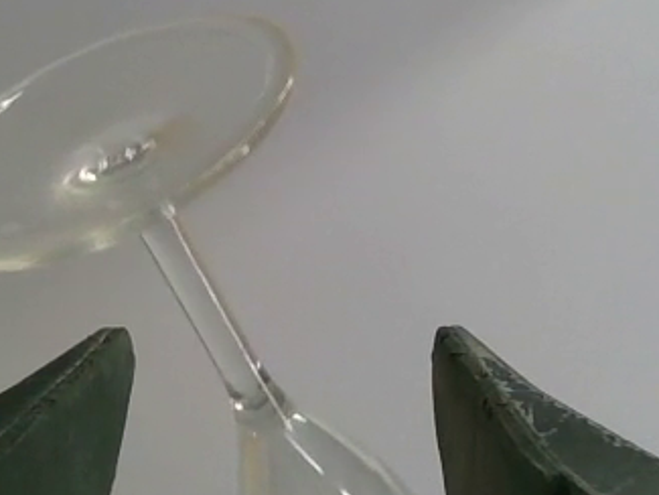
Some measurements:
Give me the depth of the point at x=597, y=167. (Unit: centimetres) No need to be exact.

68

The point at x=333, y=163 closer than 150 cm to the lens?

Yes

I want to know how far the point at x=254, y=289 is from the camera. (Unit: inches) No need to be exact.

26

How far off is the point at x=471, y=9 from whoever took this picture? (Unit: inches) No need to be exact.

28

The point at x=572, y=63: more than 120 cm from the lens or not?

No

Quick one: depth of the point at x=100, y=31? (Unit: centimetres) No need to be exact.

71

